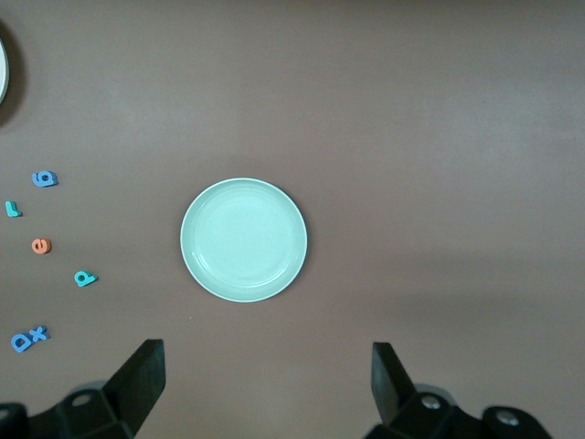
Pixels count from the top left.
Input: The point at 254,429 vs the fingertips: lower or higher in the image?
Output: lower
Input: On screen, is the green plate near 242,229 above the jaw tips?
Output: yes
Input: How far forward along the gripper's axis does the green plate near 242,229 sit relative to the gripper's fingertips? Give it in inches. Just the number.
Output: 16.2
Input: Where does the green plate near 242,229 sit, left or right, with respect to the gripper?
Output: left
